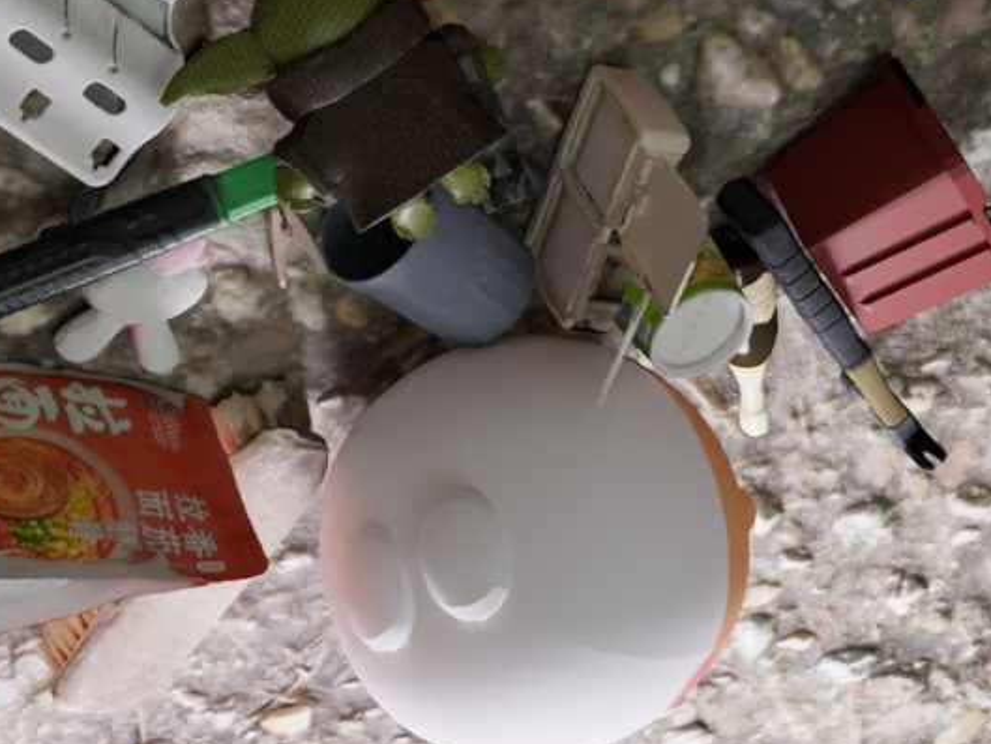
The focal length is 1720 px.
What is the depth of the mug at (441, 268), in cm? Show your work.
Opposite edges: (330, 207), (520, 318)
Physical size parallel to the image plane ≈ 13.1 cm
Size in the image = √((520 - 330)² + (318 - 207)²) = 220 px
Distance = focal length × physical size / size in the image = 1720 × 13.1 / 220 = 102.4 cm
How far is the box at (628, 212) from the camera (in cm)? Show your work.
Opposite edges: (652, 82), (563, 329)
Physical size parallel to the image plane ≈ 15.1 cm
Size in the image = √((652 - 563)² + (329 - 82)²) = 263 px
Distance = focal length × physical size / size in the image = 1720 × 15.1 / 263 = 98.8 cm
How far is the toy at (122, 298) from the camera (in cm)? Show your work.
Opposite edges: (54, 346), (209, 278)
Physical size parallel to the image plane ≈ 9.7 cm
Size in the image = √((209 - 54)² + (346 - 278)²) = 169 px
Distance = focal length × physical size / size in the image = 1720 × 9.7 / 169 = 98.7 cm
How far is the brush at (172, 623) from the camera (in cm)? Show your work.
Opposite edges: (302, 401), (64, 711)
Physical size parallel to the image plane ≈ 25.2 cm
Size in the image = √((302 - 64)² + (711 - 401)²) = 391 px
Distance = focal length × physical size / size in the image = 1720 × 25.2 / 391 = 110.9 cm
